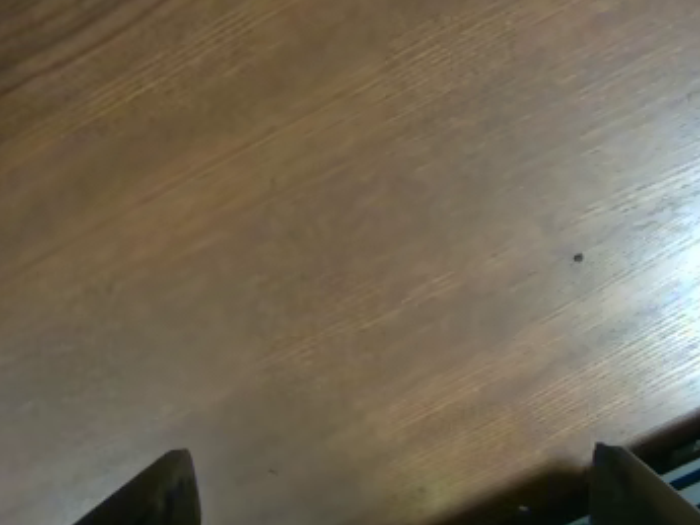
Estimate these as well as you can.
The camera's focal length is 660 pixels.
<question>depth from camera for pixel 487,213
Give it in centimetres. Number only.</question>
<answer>32.2</answer>
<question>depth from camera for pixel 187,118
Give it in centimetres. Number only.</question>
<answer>31.5</answer>
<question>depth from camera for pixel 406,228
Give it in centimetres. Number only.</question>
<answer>32.6</answer>
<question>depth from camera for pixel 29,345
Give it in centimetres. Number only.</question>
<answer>35.2</answer>
